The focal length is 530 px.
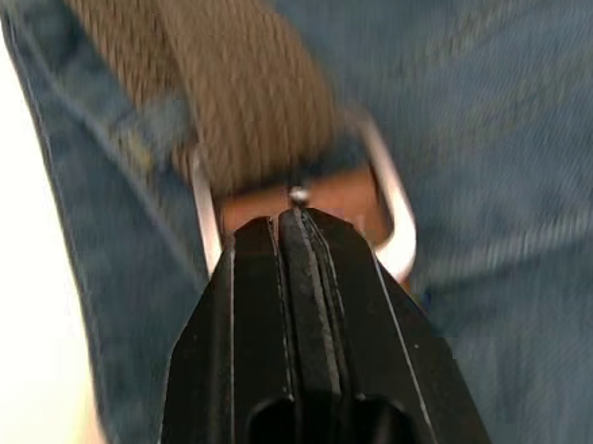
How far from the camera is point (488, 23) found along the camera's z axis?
6.29 inches

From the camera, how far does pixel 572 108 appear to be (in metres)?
0.14

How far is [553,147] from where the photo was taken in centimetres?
13.7

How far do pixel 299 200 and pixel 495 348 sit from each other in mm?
57

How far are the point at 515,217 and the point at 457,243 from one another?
0.02 metres

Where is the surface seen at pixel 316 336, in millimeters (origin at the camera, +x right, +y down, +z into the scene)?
(2, 13, 64)

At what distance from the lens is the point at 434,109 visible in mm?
150

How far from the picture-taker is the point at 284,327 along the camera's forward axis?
6.5 cm

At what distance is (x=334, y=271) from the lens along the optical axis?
0.07 m

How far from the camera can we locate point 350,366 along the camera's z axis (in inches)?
2.40

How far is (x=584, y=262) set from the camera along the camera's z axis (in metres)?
0.13

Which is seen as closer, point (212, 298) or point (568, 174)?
point (212, 298)

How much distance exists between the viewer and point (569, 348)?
120mm

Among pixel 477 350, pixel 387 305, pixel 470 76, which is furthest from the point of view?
pixel 470 76

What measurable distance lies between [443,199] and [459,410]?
0.08 metres

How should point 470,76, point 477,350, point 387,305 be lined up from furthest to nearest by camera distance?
point 470,76 > point 477,350 > point 387,305

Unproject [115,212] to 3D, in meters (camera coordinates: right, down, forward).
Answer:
(-0.052, -0.003, 0.148)

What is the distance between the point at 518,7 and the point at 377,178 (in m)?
0.09

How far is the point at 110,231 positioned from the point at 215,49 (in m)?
0.07

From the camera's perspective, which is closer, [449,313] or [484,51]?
[449,313]

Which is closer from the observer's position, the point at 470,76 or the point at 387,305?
the point at 387,305

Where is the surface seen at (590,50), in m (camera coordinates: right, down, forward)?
(0.080, -0.047, 0.146)

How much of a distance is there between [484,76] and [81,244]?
125 mm
